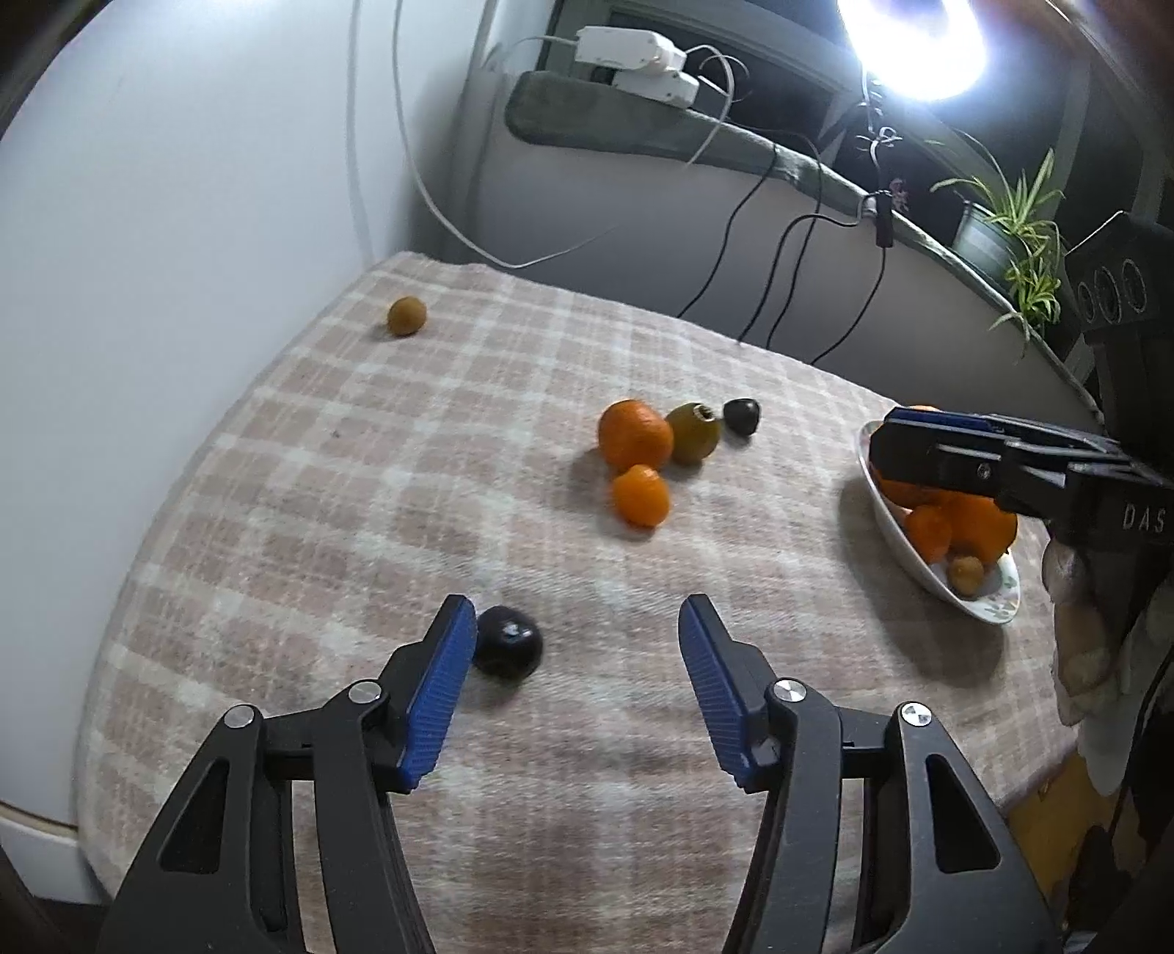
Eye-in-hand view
1. Moving the small brown fruit near (x=409, y=312) toward the small orange fruit near (x=642, y=501): is that a move to the left or to the right in this view?
Options: right | left
right
2. To reach the small orange fruit near (x=642, y=501), which vertical direction in the picture must the dark round fruit near (x=507, y=650) travel?
Options: down | up
up
3. hey, quick one: if someone slid the dark round fruit near (x=507, y=650) over to the small orange fruit near (x=642, y=501), would it be getting closer to the camera or farther from it?
Options: farther | closer
farther
4. Starting at the small brown fruit near (x=409, y=312) in the picture, would you move down or up to reach the dark round fruit near (x=507, y=650)?
Options: up | down
down
5. To reach where the small brown fruit near (x=409, y=312) sits, must the dark round fruit near (x=507, y=650) move closer to the camera or farther from the camera?
Options: closer | farther
farther
